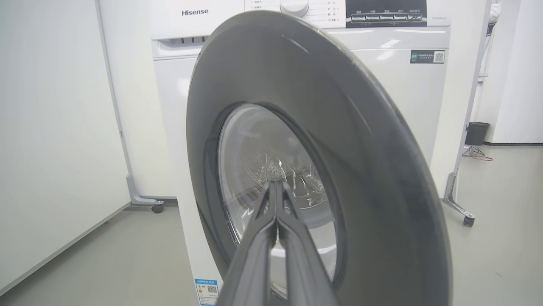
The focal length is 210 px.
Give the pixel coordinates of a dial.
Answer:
[294, 6]

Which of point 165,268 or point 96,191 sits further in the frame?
point 96,191

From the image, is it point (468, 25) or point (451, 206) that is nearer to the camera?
point (468, 25)

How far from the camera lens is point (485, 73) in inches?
98.73

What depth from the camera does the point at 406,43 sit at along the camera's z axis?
0.380 meters

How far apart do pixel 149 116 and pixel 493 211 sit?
1.991m

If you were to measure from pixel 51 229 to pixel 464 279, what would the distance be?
5.201 ft

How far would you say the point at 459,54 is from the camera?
0.926 meters

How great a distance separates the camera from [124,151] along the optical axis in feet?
3.832

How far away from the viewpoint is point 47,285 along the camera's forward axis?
72.3cm

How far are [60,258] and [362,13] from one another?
138.3 centimetres

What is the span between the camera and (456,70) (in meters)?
0.951

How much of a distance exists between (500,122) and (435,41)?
329.4 cm

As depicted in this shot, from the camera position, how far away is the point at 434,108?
0.415 metres

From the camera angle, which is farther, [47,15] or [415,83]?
[47,15]

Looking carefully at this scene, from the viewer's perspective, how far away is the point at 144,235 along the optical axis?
3.403 feet

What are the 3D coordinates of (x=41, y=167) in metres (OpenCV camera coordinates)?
(-0.884, 0.013, 0.754)

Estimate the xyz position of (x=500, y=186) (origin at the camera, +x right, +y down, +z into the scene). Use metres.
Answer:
(1.665, 0.164, 1.443)
